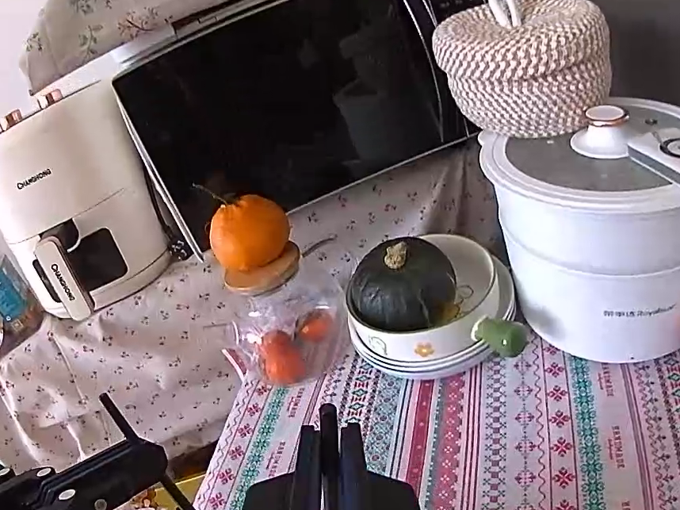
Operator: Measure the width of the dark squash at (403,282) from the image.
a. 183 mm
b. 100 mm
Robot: b
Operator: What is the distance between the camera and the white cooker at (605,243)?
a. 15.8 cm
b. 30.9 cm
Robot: b
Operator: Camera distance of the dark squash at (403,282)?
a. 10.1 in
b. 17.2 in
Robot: b
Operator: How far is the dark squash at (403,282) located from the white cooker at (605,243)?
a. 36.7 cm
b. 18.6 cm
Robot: b
